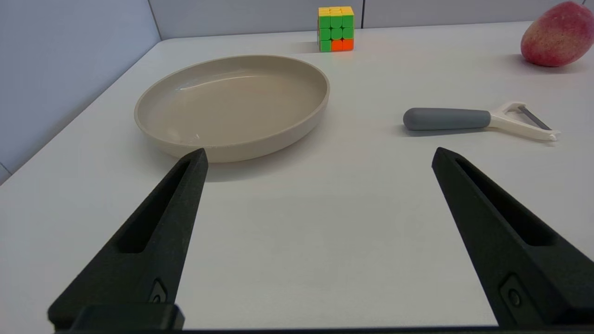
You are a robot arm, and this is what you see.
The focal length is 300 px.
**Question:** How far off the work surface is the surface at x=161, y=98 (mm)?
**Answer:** roughly 20 millimetres

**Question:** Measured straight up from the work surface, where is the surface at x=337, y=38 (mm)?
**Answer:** roughly 20 millimetres

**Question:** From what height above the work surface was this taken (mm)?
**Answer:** roughly 183 millimetres

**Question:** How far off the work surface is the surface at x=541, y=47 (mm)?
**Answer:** roughly 26 millimetres

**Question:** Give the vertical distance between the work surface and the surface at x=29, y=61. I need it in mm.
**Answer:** roughly 70 millimetres

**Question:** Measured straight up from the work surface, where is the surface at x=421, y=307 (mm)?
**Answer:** roughly 0 millimetres

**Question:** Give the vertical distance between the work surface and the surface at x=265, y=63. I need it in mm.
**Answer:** roughly 26 millimetres

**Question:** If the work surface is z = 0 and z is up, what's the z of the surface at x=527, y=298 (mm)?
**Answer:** roughly 110 millimetres

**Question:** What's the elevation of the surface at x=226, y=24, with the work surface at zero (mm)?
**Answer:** roughly 19 millimetres

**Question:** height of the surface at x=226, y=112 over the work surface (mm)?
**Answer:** roughly 0 millimetres

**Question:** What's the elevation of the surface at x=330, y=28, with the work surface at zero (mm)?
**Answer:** roughly 34 millimetres

